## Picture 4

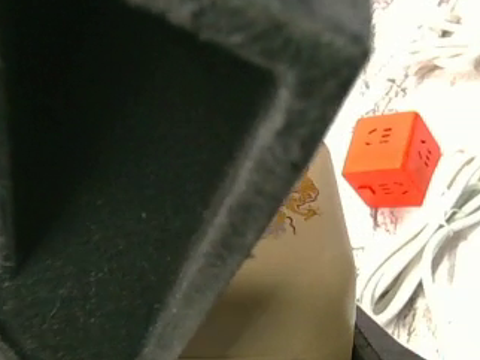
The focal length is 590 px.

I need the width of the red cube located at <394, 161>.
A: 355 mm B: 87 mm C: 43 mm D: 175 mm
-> B
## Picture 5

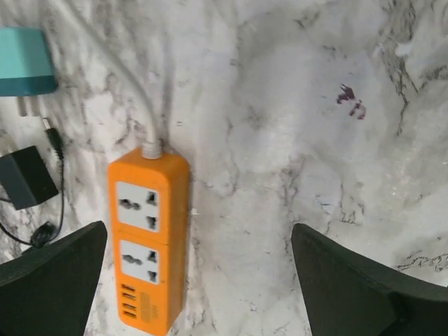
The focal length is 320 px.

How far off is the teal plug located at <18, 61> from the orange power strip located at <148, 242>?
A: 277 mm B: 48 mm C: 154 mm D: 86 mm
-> C
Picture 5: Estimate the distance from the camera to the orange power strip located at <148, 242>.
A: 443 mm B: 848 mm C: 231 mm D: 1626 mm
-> C
